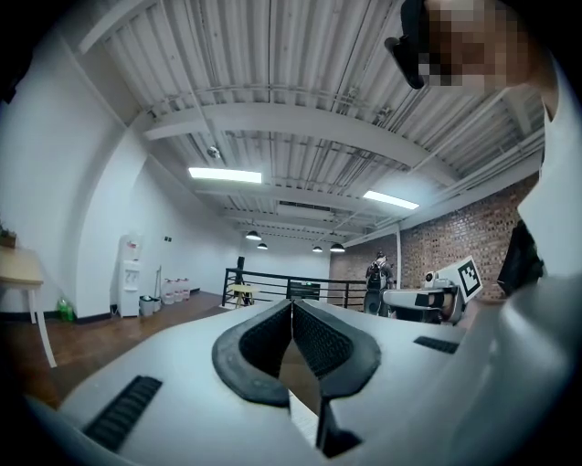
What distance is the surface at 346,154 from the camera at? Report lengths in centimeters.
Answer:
204.5
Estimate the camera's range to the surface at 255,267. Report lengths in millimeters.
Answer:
5188
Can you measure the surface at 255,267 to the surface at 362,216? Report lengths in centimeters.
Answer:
424.0
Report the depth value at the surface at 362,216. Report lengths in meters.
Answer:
3.984
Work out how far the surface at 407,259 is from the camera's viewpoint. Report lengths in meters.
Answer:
3.011
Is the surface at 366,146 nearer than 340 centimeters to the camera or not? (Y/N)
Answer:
Y
